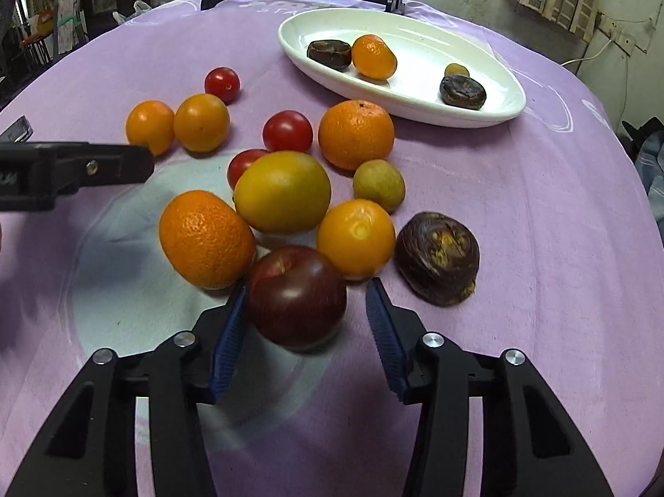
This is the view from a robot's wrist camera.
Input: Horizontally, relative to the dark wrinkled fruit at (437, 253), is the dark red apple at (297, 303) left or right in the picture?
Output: Left.
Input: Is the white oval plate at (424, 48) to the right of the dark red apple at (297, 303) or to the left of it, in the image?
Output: Right.
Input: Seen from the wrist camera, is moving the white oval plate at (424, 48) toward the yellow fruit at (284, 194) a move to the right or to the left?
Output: Left.
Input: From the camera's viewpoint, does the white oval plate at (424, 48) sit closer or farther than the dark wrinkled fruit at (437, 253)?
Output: Farther.
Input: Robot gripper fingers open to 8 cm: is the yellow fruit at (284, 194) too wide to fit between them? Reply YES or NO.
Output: NO.
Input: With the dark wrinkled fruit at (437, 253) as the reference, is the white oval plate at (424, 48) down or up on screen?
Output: Up.
